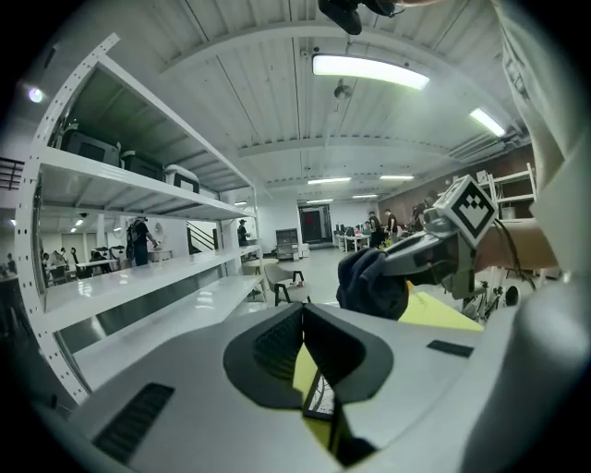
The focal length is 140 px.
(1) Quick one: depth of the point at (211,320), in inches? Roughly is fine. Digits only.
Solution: 30
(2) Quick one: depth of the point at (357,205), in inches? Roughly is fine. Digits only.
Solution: 210
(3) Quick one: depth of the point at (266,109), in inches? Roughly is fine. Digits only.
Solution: 60
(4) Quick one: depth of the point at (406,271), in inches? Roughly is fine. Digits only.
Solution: 6
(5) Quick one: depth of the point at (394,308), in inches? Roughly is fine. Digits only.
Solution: 7
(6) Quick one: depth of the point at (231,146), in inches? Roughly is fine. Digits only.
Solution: 82
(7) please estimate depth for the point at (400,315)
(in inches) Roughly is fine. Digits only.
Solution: 7
